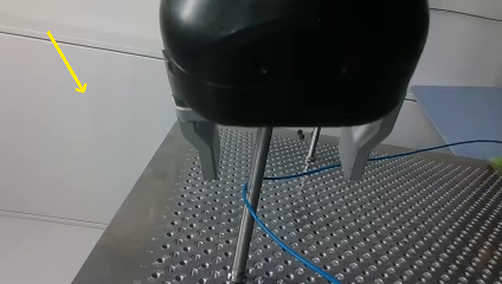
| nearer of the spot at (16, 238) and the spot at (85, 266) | The spot at (85, 266) |
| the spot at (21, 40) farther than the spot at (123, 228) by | 30.2 inches |
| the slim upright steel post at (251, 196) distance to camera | 11.4 inches |
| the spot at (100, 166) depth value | 51.6 inches |
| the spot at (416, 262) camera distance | 15.7 inches |
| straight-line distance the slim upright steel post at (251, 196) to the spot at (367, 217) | 9.5 inches |
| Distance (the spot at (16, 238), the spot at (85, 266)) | 48.7 inches |
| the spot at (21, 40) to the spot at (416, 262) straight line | 49.7 inches |
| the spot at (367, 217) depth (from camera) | 18.6 inches |
